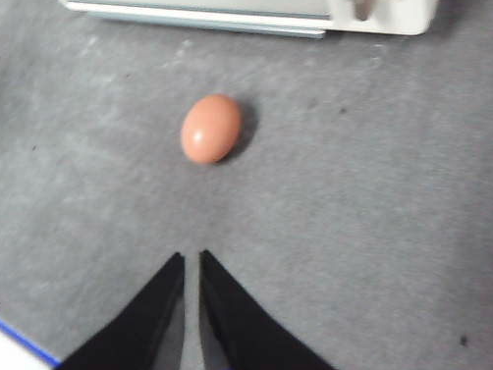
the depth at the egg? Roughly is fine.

33 centimetres.

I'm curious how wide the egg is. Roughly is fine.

4 centimetres.

